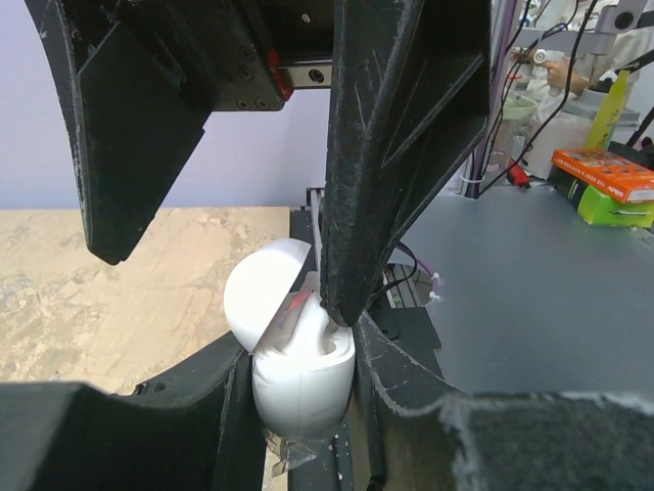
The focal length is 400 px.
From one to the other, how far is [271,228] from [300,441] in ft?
1.84

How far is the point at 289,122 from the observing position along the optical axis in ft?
2.20

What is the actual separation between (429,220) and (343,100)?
59.7 cm

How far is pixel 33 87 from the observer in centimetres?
60.7

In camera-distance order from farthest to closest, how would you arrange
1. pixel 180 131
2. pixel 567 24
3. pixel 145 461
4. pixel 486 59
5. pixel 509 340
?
pixel 567 24 > pixel 509 340 > pixel 180 131 > pixel 486 59 > pixel 145 461

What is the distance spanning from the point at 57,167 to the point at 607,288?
86.8cm

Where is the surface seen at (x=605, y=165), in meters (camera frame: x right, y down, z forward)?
(0.468, -0.144, 0.678)

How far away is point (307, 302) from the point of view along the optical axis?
0.10m

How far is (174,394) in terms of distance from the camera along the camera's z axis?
6.8 cm

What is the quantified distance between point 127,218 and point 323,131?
577mm

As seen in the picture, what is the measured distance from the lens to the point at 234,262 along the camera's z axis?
55.4 centimetres

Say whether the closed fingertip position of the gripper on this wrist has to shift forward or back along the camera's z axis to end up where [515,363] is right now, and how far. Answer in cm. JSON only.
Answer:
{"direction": "forward", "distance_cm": 26.0}

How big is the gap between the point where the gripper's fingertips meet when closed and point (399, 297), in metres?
0.35

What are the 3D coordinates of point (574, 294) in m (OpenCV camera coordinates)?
(0.310, 0.058, 0.508)

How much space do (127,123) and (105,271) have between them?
0.46 metres

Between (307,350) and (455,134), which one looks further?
(455,134)

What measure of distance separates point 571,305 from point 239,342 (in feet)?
1.65

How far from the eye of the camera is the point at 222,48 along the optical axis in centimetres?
14.2

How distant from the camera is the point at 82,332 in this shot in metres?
0.43

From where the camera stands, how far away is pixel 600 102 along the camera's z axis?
765 mm

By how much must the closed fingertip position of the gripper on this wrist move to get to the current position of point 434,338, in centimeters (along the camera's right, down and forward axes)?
(11.8, 7.2, 28.4)

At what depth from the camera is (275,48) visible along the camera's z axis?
0.15 metres

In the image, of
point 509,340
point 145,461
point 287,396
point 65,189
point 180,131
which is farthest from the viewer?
point 65,189

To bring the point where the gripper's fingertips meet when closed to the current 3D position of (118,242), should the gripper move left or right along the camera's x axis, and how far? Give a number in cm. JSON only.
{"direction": "left", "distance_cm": 6.8}

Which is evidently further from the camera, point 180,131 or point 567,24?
point 567,24

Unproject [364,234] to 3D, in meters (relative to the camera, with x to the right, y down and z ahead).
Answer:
(0.007, -0.003, 0.095)

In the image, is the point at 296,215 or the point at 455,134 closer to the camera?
the point at 455,134
